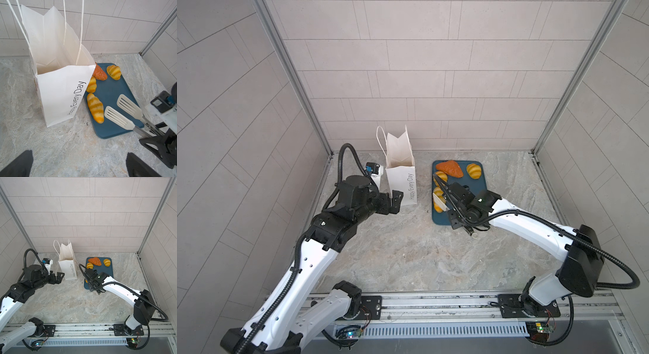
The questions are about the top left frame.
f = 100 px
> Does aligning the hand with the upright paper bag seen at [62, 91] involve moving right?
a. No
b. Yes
a. No
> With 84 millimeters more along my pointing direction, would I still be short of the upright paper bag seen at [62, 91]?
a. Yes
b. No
a. Yes
